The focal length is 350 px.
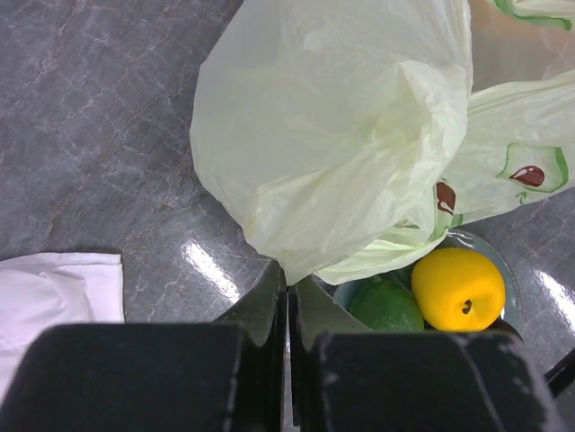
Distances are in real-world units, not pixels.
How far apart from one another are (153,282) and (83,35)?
0.711 feet

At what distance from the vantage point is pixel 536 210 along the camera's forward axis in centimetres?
38.5

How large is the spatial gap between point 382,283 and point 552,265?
23.2cm

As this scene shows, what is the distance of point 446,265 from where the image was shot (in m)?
0.311

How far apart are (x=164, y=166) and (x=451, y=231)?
28.3cm

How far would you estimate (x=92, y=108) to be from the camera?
295 millimetres

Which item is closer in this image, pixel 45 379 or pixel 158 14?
pixel 45 379

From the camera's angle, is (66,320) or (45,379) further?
(66,320)

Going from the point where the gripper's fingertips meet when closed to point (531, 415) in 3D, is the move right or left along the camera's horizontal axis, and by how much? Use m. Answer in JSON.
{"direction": "right", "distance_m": 0.022}

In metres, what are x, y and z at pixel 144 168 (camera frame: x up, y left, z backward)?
(0.043, 0.131, -0.309)

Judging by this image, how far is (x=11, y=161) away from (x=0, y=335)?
14.0cm

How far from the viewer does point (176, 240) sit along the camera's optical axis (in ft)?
1.059

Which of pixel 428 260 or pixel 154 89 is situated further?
pixel 428 260

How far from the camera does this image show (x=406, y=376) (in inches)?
1.22

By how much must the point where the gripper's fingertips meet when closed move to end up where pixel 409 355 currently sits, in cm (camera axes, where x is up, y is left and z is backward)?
(0.6, -1.2, 11.7)

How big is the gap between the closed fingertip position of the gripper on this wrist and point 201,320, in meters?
0.222

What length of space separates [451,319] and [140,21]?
36.5 centimetres

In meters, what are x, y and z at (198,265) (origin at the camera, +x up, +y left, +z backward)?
(-0.045, 0.088, -0.329)

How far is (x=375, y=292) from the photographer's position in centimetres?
31.2

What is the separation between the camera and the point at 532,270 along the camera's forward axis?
15.57 inches

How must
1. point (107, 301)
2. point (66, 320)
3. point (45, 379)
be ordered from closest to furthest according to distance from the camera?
point (45, 379)
point (66, 320)
point (107, 301)

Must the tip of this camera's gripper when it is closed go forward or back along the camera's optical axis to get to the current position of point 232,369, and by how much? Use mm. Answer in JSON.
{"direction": "back", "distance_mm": 116}

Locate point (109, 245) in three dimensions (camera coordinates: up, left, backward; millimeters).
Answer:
(-25, 164, -313)

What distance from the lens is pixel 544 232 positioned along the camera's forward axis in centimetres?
39.1

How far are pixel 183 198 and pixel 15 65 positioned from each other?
16.7 centimetres

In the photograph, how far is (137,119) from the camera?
302 millimetres

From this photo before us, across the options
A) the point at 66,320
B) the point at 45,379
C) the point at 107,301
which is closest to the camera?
the point at 45,379
